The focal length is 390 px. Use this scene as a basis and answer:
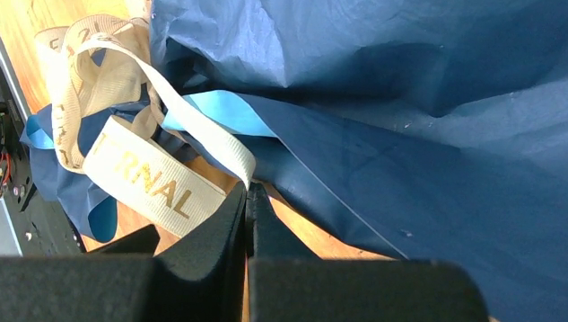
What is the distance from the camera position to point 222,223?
10.1cm

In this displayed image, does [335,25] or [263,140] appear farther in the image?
[263,140]

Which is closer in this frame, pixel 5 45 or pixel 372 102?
pixel 372 102

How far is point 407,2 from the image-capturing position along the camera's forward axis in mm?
74

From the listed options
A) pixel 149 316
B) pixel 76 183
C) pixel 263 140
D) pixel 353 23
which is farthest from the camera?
pixel 76 183

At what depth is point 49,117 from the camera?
0.905 feet

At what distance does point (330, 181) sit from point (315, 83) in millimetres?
32

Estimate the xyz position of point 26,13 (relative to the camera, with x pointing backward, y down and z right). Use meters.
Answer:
(-0.407, -0.164, -0.288)

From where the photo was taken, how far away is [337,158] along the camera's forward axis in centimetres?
9.9

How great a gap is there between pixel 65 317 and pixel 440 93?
0.323ft

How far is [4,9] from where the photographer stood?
445 millimetres

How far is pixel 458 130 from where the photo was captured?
115 mm

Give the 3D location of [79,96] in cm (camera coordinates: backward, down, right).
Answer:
(-15.7, -2.7, -8.6)

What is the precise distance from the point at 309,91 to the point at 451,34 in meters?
0.046

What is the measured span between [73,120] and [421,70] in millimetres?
139

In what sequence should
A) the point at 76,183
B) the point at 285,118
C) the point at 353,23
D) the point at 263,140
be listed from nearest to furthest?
the point at 353,23, the point at 285,118, the point at 263,140, the point at 76,183

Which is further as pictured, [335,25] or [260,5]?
[260,5]

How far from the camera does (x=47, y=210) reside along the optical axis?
1.314 feet

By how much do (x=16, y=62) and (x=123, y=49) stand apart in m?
0.386

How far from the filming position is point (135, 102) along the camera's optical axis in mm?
171

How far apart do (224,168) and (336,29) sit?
74 mm

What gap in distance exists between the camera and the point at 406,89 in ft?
0.349

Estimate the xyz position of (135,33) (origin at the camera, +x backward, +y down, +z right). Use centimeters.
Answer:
(-15.6, -5.3, -6.2)
